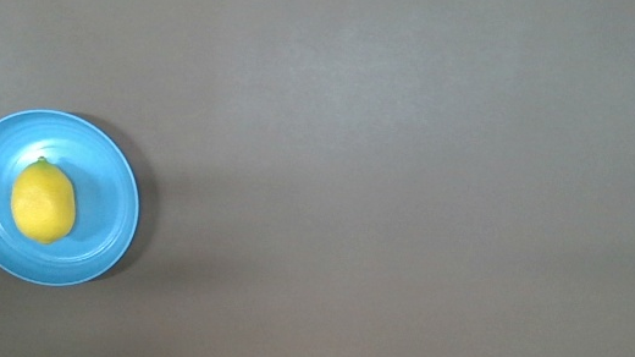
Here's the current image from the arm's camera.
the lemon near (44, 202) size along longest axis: 0.092 meters
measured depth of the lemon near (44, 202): 0.488 meters
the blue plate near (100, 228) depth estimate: 0.546 meters
